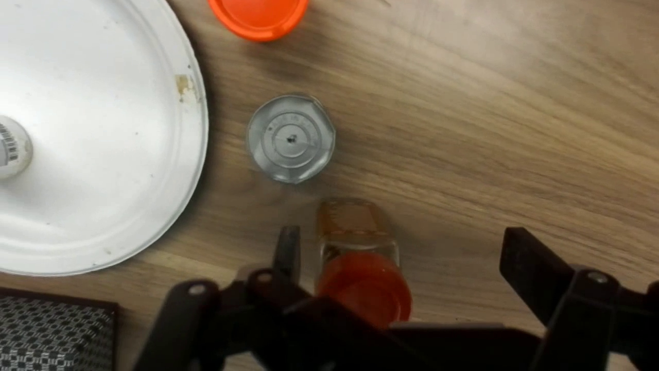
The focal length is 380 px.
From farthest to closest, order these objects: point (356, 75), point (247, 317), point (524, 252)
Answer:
point (356, 75) > point (524, 252) > point (247, 317)

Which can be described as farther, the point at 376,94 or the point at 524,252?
the point at 376,94

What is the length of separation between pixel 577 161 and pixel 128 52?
306 millimetres

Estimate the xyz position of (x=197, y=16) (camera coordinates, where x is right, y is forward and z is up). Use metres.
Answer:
(-0.082, 0.232, 0.105)

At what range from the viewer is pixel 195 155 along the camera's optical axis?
0.769 feet

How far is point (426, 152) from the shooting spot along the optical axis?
0.260 meters

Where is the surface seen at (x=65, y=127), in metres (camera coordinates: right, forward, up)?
(-0.172, 0.244, 0.039)

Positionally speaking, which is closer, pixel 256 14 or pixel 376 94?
pixel 256 14

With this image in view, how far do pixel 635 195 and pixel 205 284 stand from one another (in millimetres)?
305

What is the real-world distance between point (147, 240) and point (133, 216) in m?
0.019

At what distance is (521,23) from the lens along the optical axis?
24.1cm

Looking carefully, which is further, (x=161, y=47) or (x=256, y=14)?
(x=161, y=47)

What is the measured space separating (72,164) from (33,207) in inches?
1.66

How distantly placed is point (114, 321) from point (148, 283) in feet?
0.117

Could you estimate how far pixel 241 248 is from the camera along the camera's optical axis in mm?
272

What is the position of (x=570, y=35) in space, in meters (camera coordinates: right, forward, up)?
(0.154, 0.244, 0.098)

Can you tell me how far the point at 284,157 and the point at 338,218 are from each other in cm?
5.3

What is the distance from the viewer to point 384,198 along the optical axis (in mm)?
267

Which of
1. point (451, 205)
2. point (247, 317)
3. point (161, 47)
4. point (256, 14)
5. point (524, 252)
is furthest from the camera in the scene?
point (451, 205)

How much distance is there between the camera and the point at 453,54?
0.244m

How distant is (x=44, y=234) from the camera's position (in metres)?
0.255

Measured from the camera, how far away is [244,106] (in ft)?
0.810

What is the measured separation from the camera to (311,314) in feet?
0.297
